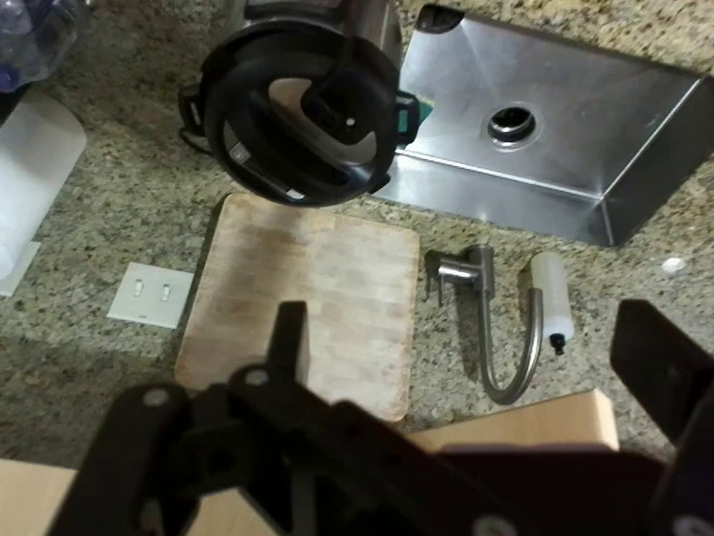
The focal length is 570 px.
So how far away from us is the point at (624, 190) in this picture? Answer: About 112.7 cm.
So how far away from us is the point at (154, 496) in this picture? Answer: About 8.5 cm.
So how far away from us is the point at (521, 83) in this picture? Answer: About 100.8 cm.
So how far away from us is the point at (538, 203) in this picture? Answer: About 116.4 cm.
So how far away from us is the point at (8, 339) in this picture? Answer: About 89.6 cm.
